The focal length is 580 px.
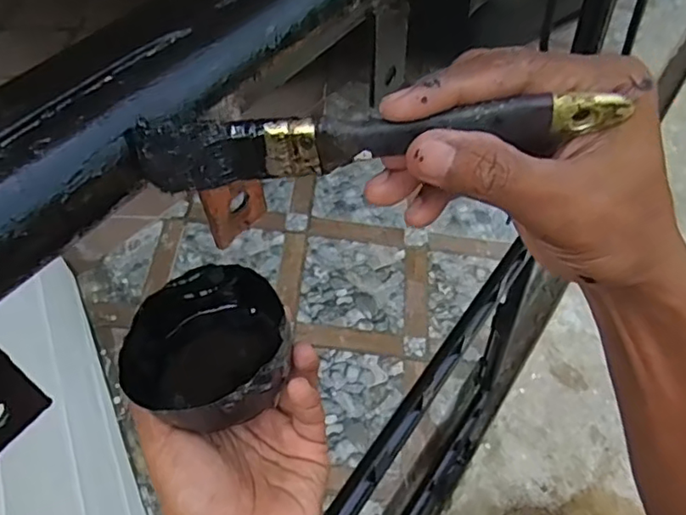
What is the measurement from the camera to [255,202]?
11.37 inches

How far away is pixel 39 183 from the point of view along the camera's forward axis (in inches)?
7.66

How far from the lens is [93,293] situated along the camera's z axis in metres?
1.626

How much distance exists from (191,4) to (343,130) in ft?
0.344

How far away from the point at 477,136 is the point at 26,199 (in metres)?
0.153

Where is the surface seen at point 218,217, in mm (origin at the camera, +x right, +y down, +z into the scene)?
(-58, -19, 272)

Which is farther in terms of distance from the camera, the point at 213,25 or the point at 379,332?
the point at 379,332

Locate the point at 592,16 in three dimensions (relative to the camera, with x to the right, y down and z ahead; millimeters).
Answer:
(340, -329, 789)

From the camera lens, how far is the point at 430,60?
6.047 feet

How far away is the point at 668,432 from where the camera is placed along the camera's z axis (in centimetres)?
27.0

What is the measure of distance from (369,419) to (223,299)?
1.257 metres

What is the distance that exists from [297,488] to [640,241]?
0.204m

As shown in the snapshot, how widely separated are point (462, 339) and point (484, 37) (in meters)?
1.093

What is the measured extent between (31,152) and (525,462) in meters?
1.474

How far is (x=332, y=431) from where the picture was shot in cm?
147.9

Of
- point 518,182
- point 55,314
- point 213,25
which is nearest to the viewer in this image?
point 518,182

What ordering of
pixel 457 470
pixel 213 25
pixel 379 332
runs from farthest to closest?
pixel 379 332 > pixel 457 470 > pixel 213 25

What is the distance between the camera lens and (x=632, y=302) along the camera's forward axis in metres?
0.241

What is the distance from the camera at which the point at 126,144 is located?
0.700 ft

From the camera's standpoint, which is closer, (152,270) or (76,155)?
(76,155)

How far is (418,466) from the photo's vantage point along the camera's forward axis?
1.476 m

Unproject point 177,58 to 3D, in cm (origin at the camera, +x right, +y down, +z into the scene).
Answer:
(-6.7, -8.0, 23.3)

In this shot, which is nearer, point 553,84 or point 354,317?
point 553,84
